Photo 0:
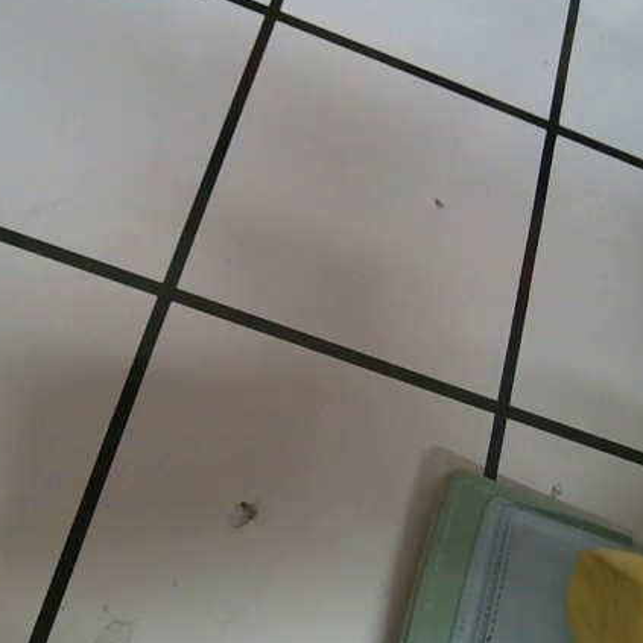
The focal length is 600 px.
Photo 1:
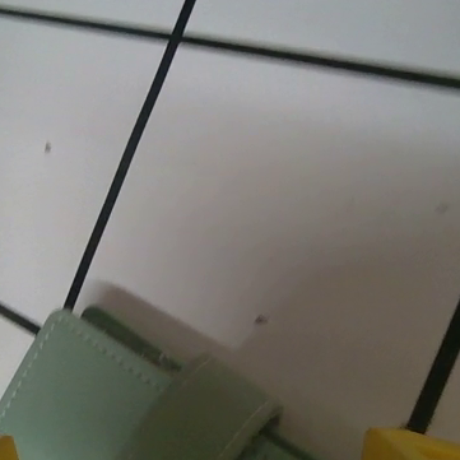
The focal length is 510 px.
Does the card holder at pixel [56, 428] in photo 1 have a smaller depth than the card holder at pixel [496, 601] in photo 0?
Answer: yep
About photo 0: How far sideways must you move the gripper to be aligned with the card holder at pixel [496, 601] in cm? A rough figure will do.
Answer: 6cm to the right
